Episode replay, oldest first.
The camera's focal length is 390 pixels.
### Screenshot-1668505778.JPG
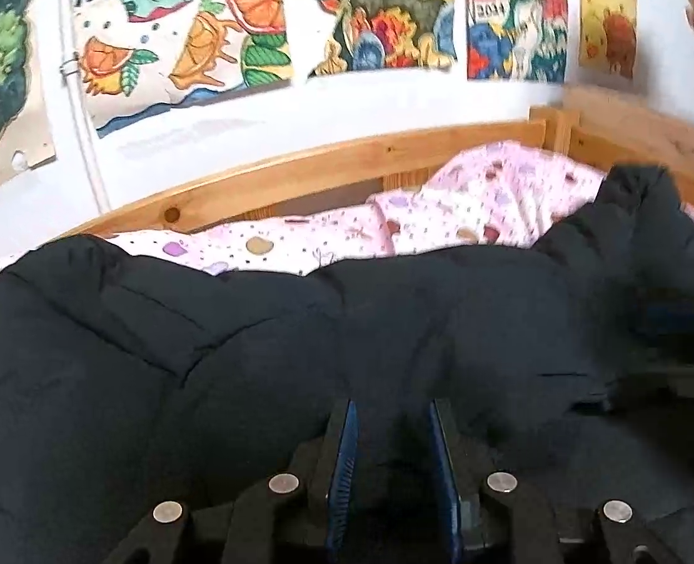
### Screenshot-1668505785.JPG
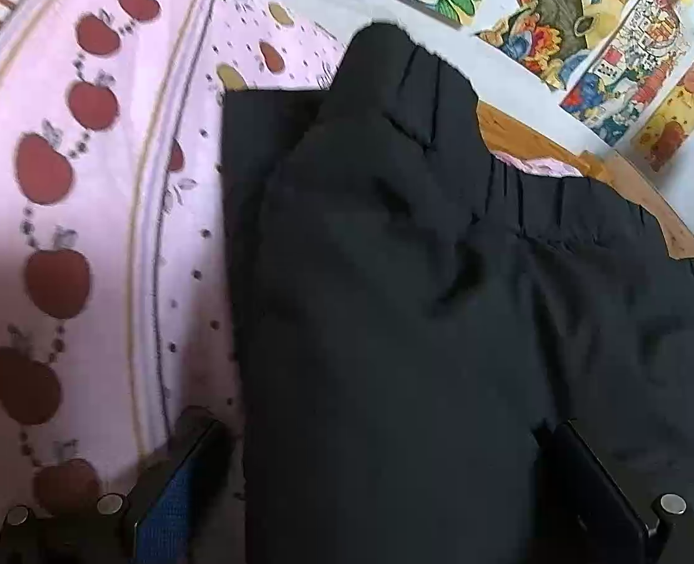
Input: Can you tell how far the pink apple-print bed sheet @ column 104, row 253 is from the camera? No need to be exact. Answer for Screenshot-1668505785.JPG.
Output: 75 mm
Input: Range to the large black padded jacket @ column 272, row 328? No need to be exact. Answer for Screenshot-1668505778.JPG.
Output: 154 mm
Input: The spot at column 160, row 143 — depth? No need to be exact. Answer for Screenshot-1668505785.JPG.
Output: 96 mm
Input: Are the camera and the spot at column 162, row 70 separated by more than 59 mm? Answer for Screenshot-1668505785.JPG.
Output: yes
